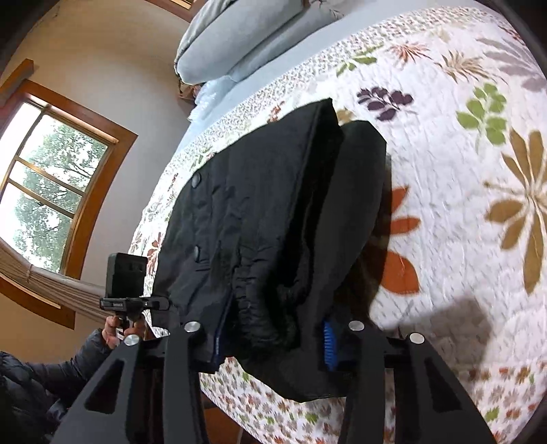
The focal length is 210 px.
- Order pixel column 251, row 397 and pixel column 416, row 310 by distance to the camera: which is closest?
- pixel column 416, row 310
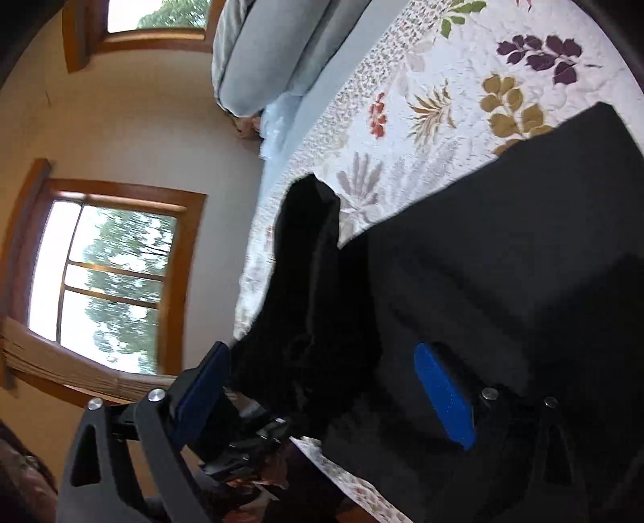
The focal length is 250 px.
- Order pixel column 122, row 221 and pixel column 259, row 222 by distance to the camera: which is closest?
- pixel column 259, row 222
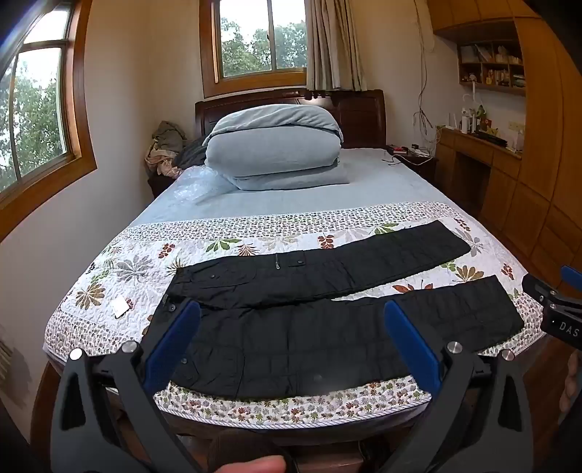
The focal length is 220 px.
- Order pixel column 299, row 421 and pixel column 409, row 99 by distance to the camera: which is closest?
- pixel column 299, row 421
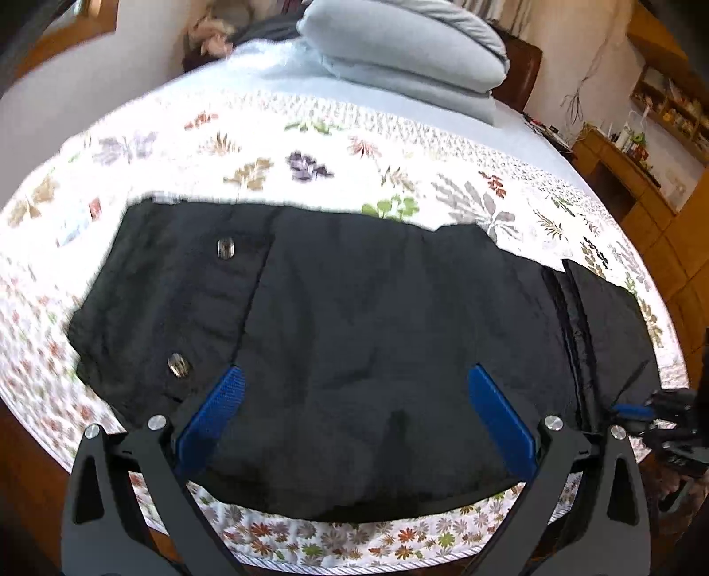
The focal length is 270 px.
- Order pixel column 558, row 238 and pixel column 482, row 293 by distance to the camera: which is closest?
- pixel column 482, row 293
